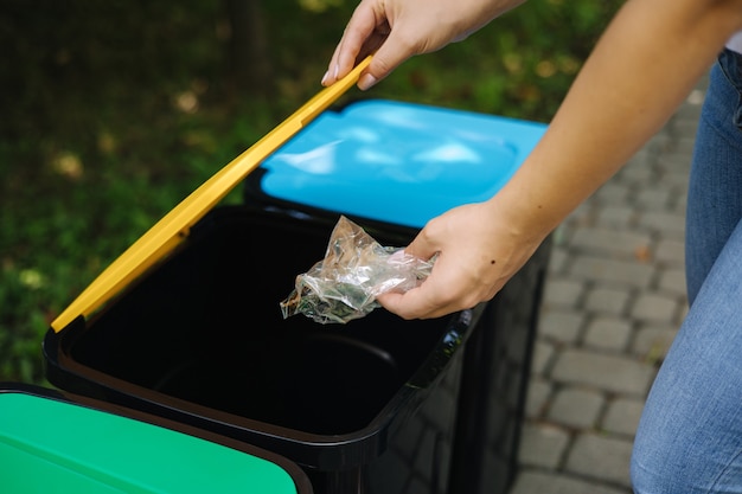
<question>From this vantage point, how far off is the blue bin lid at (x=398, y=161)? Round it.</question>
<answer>161 cm</answer>
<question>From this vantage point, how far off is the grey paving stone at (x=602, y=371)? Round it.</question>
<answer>215 cm</answer>
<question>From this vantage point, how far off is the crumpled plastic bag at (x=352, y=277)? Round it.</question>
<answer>128 cm</answer>
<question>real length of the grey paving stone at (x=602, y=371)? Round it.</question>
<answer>16 cm</answer>
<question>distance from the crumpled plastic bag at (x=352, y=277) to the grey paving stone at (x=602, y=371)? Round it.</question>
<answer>98 cm</answer>
